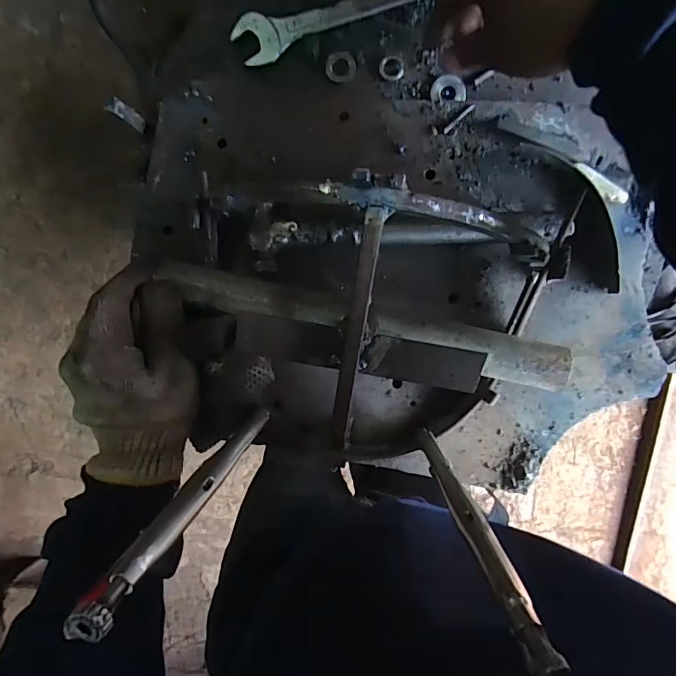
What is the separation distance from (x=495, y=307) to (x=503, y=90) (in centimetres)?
17.2

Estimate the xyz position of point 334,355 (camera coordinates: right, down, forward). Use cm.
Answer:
(-0.2, 1.0, 26.5)

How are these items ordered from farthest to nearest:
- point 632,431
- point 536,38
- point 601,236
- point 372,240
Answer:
point 632,431 → point 601,236 → point 536,38 → point 372,240

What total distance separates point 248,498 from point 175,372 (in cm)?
43.5

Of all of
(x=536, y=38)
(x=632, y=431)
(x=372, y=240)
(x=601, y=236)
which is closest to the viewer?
(x=372, y=240)

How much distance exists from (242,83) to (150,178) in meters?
0.103

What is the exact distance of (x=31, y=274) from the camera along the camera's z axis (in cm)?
124.3

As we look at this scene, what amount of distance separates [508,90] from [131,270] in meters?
0.316

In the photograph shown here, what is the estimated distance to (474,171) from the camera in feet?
1.129

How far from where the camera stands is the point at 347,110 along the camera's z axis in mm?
348

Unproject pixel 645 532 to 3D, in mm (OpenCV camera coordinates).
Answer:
(844, 533, 1236)

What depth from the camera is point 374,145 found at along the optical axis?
1.136 feet

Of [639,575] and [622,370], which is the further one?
[639,575]

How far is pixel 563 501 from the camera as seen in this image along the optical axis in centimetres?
122.1

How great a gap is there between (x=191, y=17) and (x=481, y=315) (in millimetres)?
331

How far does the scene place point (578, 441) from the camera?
120.0 cm

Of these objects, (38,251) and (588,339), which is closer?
(588,339)

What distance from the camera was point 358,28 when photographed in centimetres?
35.6

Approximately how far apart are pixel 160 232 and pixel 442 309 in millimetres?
229

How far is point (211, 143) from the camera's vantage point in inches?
13.83

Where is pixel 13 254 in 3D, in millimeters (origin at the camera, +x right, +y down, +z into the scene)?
(-859, -222, 1206)

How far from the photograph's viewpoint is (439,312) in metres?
0.352

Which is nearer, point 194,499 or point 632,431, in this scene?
point 194,499
